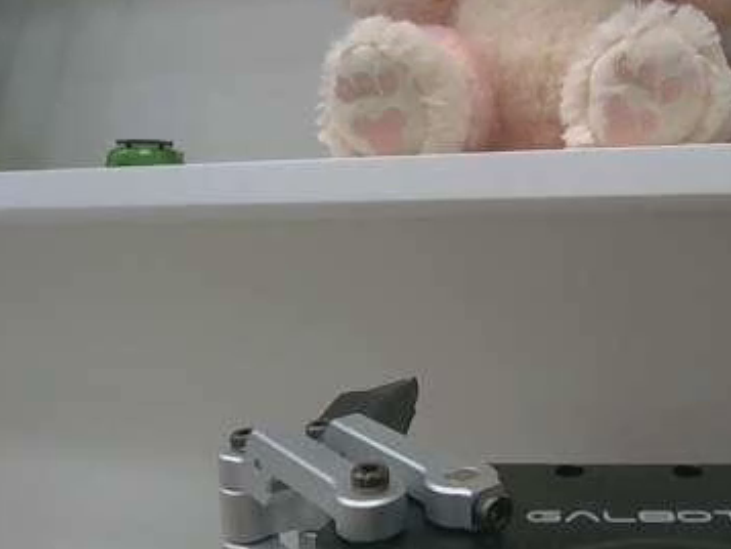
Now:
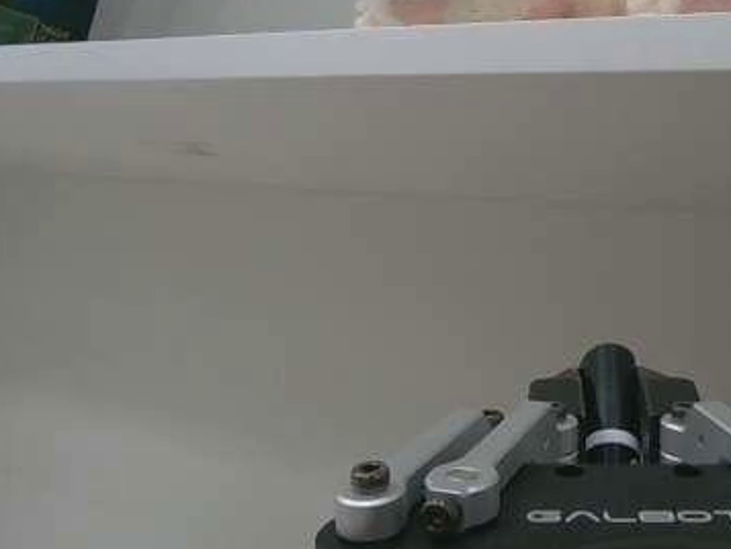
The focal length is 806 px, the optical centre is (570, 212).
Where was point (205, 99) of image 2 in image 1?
[181, 208]
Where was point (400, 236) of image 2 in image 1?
[346, 261]
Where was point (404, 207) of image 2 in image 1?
[346, 234]
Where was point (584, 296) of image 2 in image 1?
[526, 300]
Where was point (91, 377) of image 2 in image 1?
[53, 421]
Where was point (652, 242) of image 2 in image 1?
[580, 248]
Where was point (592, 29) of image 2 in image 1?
[543, 161]
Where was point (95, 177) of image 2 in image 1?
[16, 226]
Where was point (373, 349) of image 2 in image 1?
[337, 366]
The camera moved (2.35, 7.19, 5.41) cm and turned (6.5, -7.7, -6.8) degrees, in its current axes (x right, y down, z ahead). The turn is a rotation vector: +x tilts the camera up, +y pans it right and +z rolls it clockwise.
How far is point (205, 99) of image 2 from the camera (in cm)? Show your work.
Match in image 1: (181, 208)
Lens distortion: small
Corrected for the turn = (181, 208) rotated by (-6.5, 7.7, 6.8) degrees = (304, 260)
Disparity in y = 260 - 99 = 161 px
Pixels from centre = 260 - 212 = 48 px
Depth = (focal length * move down - pixels from centre * move ahead) / disparity = (806 * 7.19 - 48 * 5.41) / 161 = (5795.14 - 259.68) / 161 = 5535.46 / 161 = 34.4 cm
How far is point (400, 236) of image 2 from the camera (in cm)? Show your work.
Match in image 1: (346, 261)
Lens distortion: small
Corrected for the turn = (346, 261) rotated by (-6.5, 7.7, 6.8) degrees = (448, 331)
Disparity in y = 331 - 236 = 95 px
Pixels from centre = 331 - 212 = 119 px
Depth = (focal length * move down - pixels from centre * move ahead) / disparity = (806 * 7.19 - 119 * 5.41) / 95 = (5795.14 - 643.79) / 95 = 5151.35 / 95 = 54.2 cm
